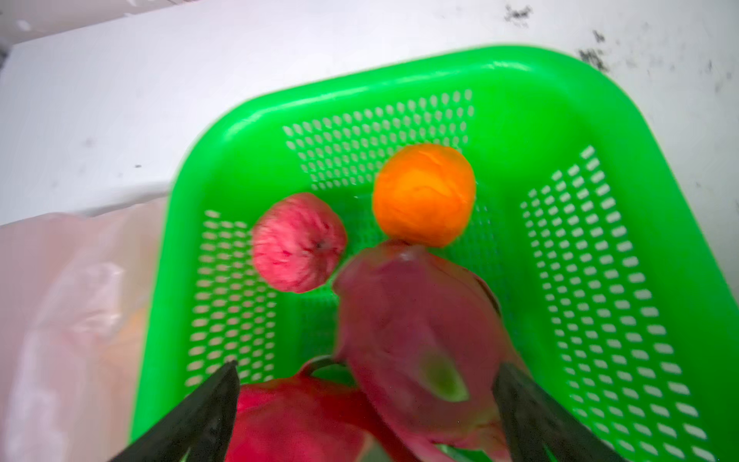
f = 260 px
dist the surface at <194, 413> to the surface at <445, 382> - 0.093 meters
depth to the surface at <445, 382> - 0.113 meters
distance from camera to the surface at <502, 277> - 0.208 meters
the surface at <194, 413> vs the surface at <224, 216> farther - the surface at <224, 216>
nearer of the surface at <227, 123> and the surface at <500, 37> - the surface at <227, 123>
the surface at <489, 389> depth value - 0.114 meters
